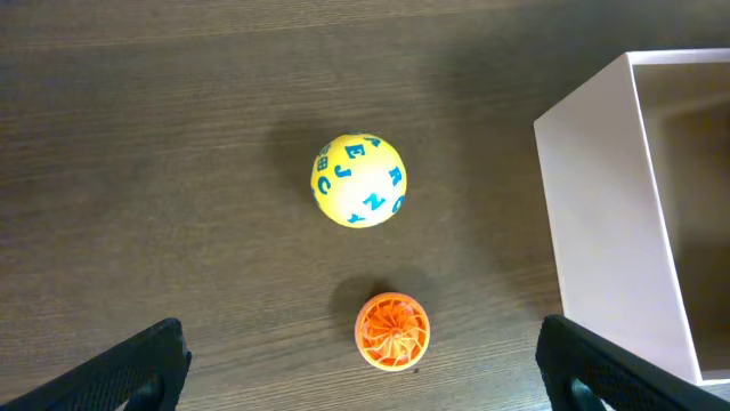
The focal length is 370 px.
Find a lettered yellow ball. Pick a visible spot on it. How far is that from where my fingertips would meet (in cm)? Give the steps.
Where the fingertips would meet: at (363, 337), depth ≈ 9.5 cm
Lettered yellow ball: at (358, 171), depth ≈ 23.2 cm
Forward = object depth − fingertip depth = 23.2 − 9.5 = 13.7 cm
Right of the fingertips ≈ -0.4 cm
Down from the fingertips ≈ -5.5 cm
Straight-line distance = √(forward² + right² + down²) = √(13.7² + (-0.4)² + (-5.5)²) = 14.8 cm
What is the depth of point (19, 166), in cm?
27.7
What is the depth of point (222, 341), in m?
0.266
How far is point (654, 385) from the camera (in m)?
0.060
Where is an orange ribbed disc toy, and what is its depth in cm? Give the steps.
Location: (391, 324)
Edges: (392, 292), (392, 370)
Span in the image = 370 − 292 = 78 px
True span ≈ 5.1 cm
Depth = focal length × true span / span in the image = 370 × 5.1 / 78 = 24.2 cm
